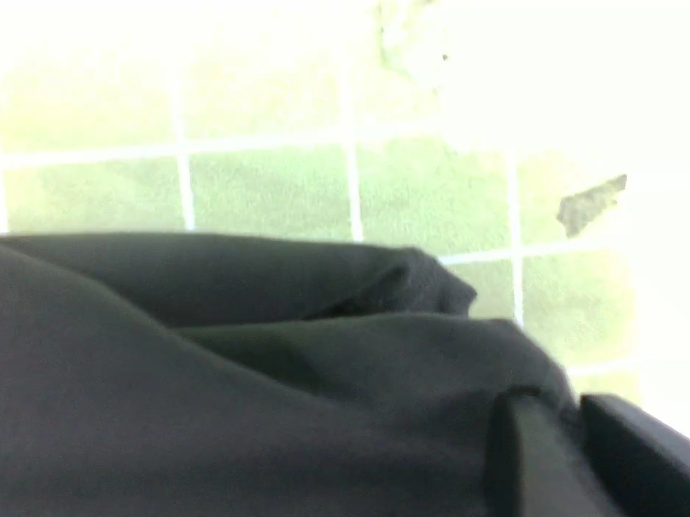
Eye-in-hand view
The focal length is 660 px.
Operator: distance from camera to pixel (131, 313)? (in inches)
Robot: 5.6
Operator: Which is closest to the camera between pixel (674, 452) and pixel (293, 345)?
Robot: pixel (674, 452)
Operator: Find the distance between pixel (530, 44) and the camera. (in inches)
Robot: 7.5
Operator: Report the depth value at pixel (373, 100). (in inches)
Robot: 7.1
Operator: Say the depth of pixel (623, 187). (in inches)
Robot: 7.8
